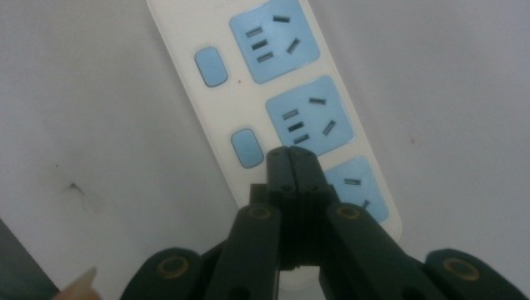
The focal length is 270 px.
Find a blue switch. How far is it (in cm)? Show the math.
Location: (248, 148)
Opposite edges: (238, 130), (255, 165)
Size in the image = √((255 - 238)² + (165 - 130)²) = 39 px
Real size ≈ 1.8 cm
Distance = focal length · real size / size in the image = 270 · 1.8 / 39 = 12.5 cm
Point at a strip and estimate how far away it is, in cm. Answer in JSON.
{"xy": [188, 69], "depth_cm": 12.8}
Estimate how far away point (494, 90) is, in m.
0.162
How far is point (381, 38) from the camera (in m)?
0.158
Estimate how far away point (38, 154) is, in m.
0.155
